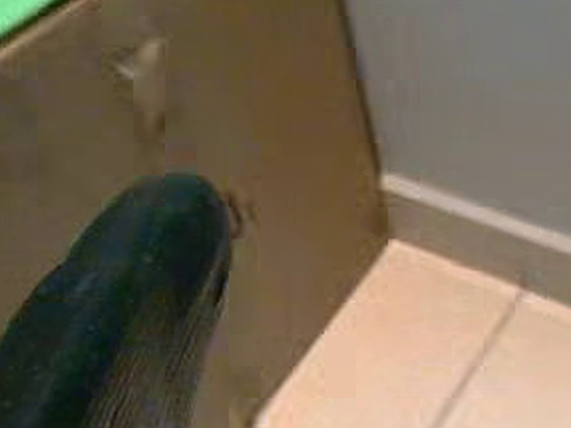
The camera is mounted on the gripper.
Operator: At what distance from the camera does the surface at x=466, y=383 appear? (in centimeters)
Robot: 84.7 cm
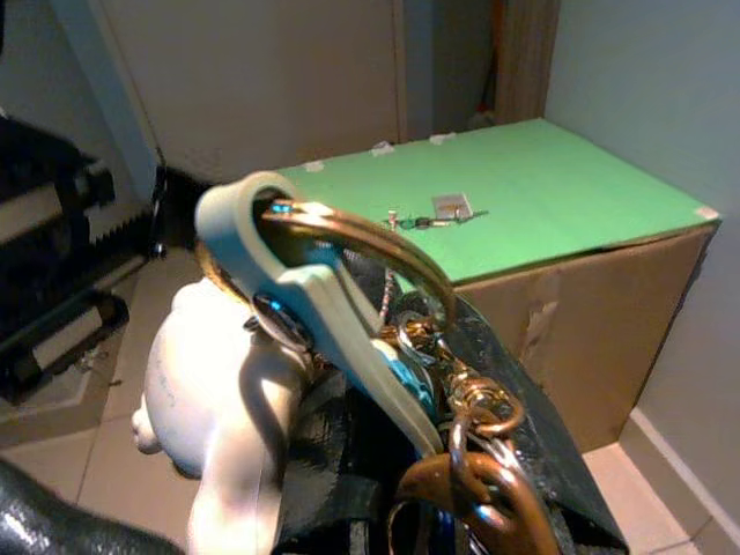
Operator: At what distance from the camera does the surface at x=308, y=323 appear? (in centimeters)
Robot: 6.5 cm
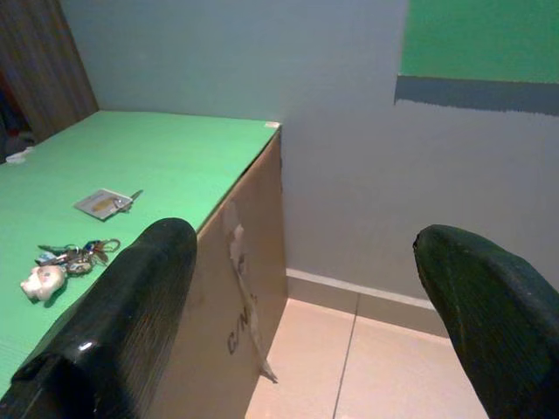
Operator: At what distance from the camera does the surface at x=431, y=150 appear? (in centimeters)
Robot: 62.4 cm
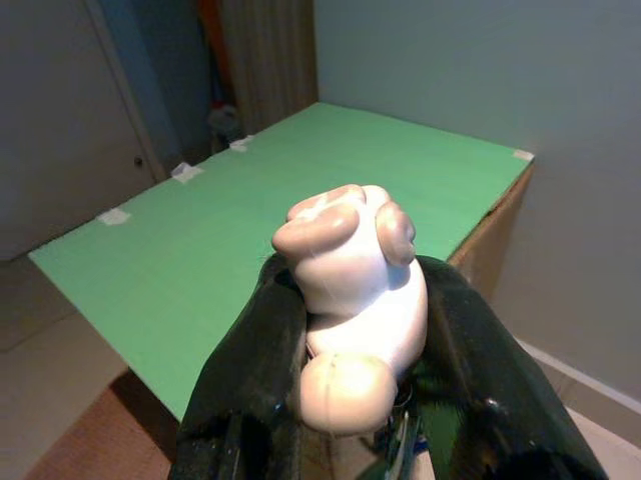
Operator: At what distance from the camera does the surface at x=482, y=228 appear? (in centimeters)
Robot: 52.8 cm
